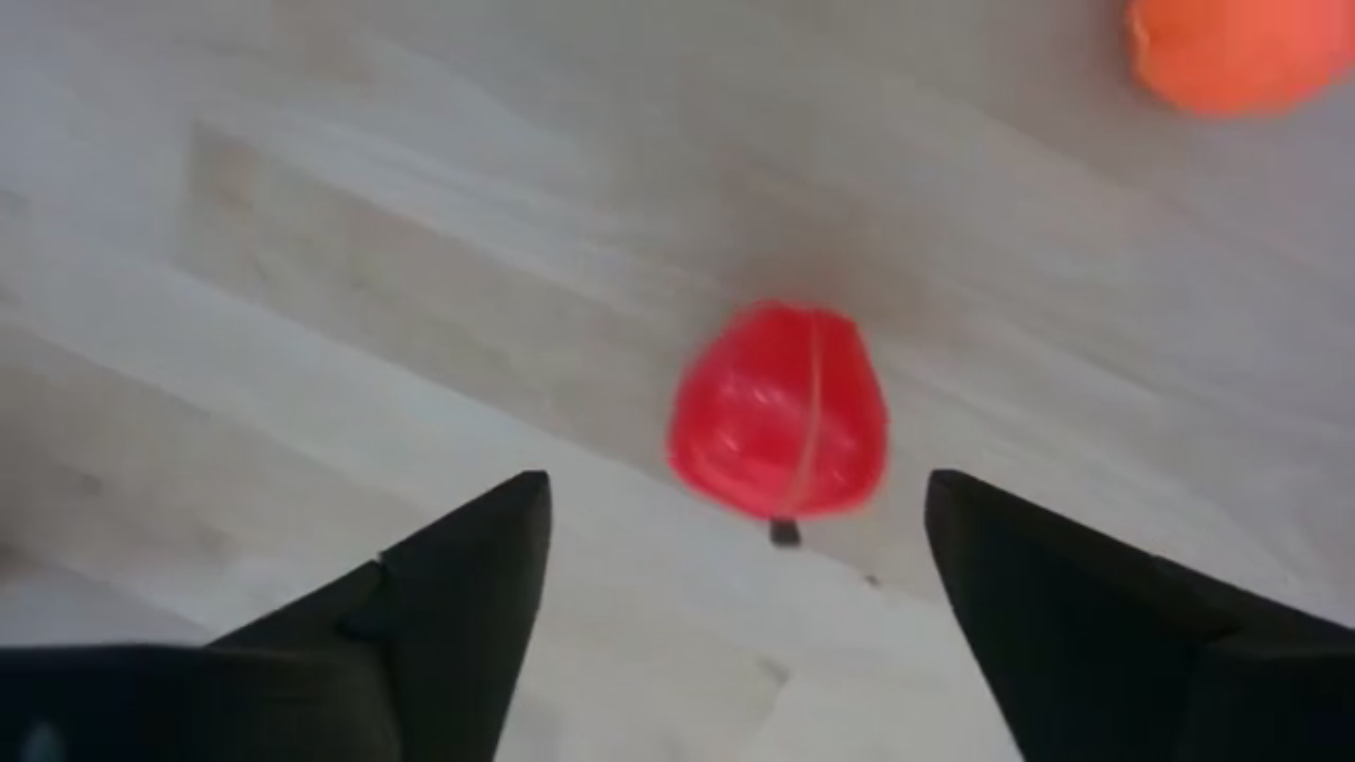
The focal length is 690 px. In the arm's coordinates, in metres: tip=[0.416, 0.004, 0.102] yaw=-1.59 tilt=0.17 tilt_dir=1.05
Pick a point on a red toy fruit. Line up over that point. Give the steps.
Red toy fruit: pixel (778, 441)
Where the gripper would land: (763, 403)
Error right in the picture ≈ 0.004 m
Error up in the picture ≈ -0.009 m
Picture right, in the arm's axes = (cos(yaw), sin(yaw)) = (cos(-1.59), sin(-1.59)) = (-0.019, -1.000)
Picture up, in the arm's axes = (-sin(yaw), cos(yaw)) = (1.000, -0.019)
Move = error right × picture right + error up × picture up = 0.004 × (-0.019, -1.000) + (-0.009) × (1.000, -0.019) = (-0.009, -0.004) m
Target = tip + move = (0.416, 0.004) + (-0.009, -0.004) = (0.407, 0.000) m
Length of the move = √((-0.009)² + (-0.004)²) = 0.010 m
Already lined up (within 0.02 m)? 0.010 < 0.02, so yes
